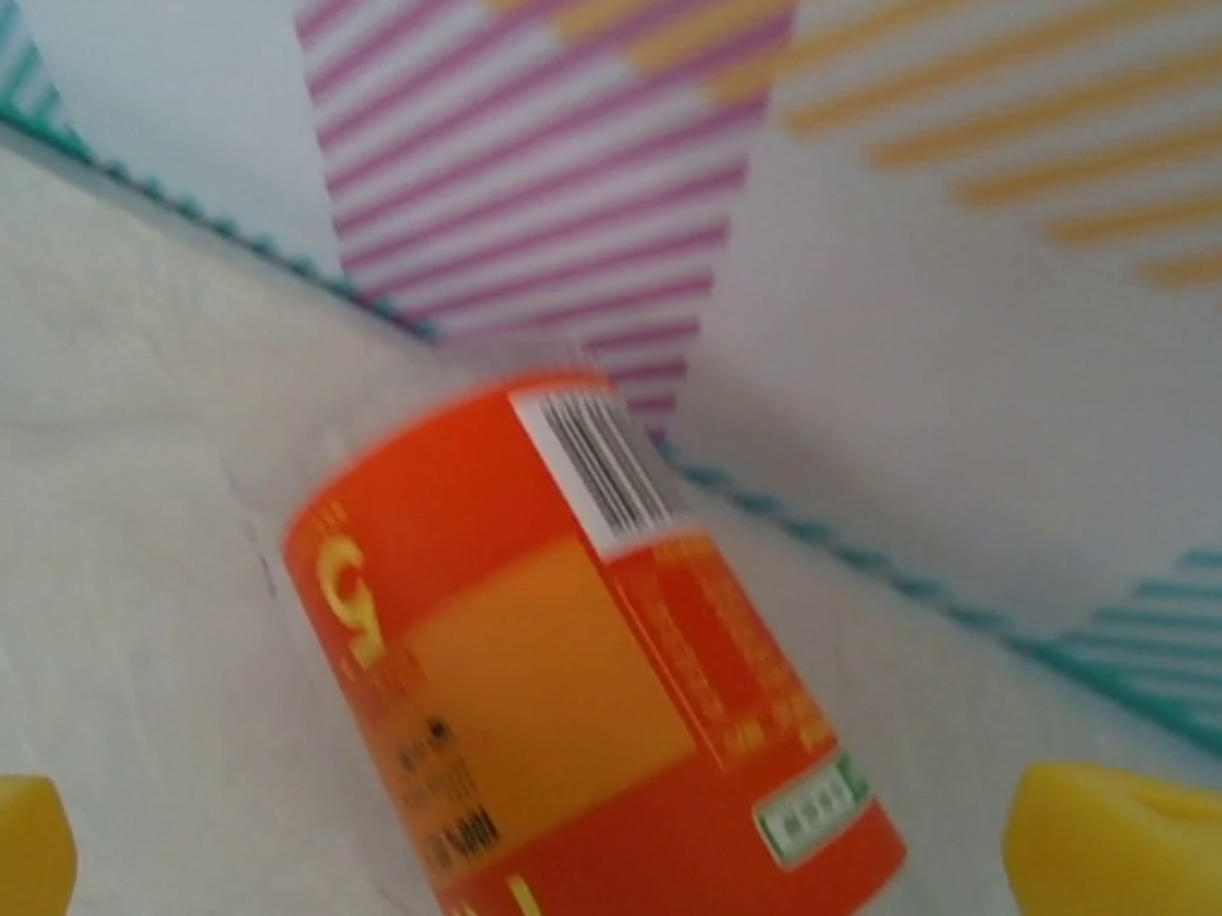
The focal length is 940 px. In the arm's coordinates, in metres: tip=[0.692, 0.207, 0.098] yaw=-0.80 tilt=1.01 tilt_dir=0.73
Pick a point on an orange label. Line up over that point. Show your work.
Orange label: pixel (639, 814)
Where the gripper would land: (524, 846)
Offset right in the picture ≈ 0.013 m
Offset up in the picture ≈ 0.003 m
Picture right, in the arm's axes = (cos(yaw), sin(yaw)) = (cos(-0.80), sin(-0.80)) = (0.697, -0.717)
Picture up, in the arm's axes = (-sin(yaw), cos(yaw)) = (0.717, 0.697)
Move = offset right * picture right + offset up * picture up = 0.013 * (0.697, -0.717) + 0.003 * (0.717, 0.697) = (0.011, -0.007) m
New position = tip + move = (0.692, 0.207) + (0.011, -0.007) = (0.703, 0.200) m
Distance to move = sqrt(0.011^2 + (-0.007)^2) = 0.013 m
Lined up before the move (within 0.02 m)? 0.013 < 0.02, so yes
